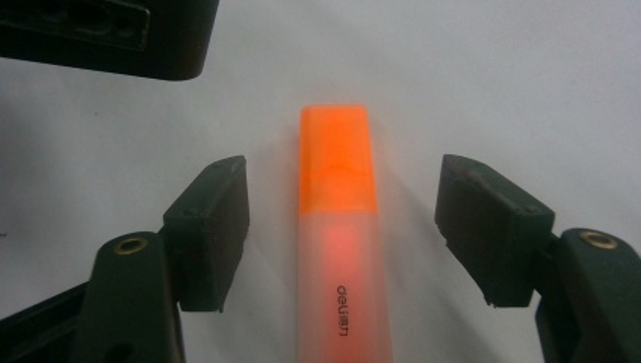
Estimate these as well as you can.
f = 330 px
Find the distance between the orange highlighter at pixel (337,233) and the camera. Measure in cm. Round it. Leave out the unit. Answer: 9
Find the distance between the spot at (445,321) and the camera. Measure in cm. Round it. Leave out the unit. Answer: 10
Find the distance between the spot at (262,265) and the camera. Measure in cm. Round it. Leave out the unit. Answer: 11
